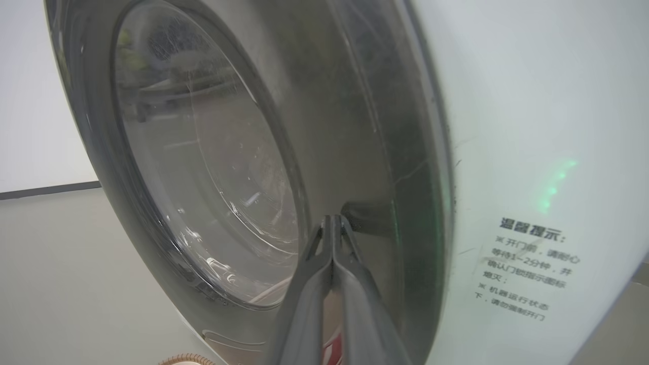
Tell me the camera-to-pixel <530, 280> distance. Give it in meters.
0.086
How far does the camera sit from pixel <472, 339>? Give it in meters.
0.103
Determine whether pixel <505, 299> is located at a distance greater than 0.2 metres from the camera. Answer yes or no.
No
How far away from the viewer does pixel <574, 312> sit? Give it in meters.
0.081
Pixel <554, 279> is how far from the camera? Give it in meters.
0.082
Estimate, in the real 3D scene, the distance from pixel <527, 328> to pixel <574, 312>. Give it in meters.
0.017
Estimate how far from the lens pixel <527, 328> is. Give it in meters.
0.090
